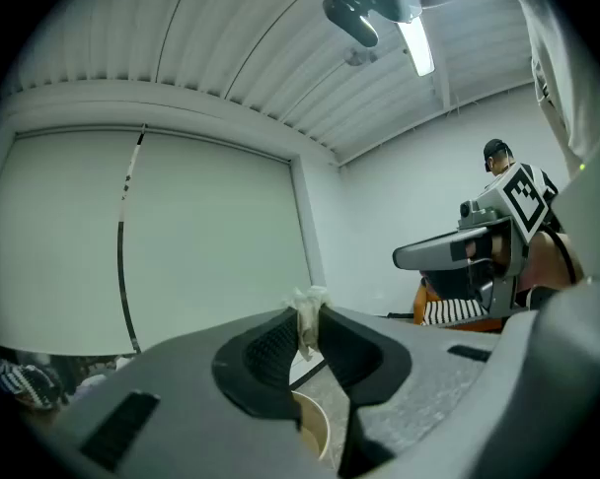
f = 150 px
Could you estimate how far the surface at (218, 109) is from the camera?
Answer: Approximately 116 centimetres
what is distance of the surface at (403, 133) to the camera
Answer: Approximately 175 centimetres
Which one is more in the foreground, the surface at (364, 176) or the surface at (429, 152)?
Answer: The surface at (429, 152)
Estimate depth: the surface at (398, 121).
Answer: Approximately 160 centimetres
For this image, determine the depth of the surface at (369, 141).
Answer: Approximately 197 centimetres
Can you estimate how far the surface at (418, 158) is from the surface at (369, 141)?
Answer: Approximately 81 centimetres
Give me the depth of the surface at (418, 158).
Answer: Approximately 165 centimetres
